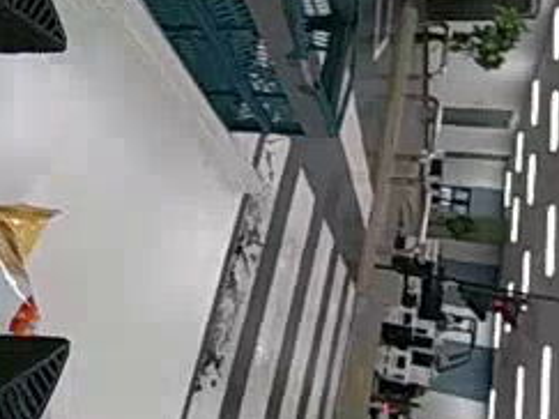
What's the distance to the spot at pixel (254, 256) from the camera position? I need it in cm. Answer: About 295.4 centimeters.
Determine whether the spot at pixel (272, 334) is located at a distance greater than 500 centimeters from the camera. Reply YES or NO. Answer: NO
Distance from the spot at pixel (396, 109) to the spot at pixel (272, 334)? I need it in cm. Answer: Around 497.4 centimeters.
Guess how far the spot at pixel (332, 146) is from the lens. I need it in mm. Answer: Around 4453 millimeters.
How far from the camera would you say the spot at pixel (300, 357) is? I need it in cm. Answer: Its depth is about 425.6 centimeters.
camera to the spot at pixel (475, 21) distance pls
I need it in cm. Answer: I'd say 1058.6 centimeters.
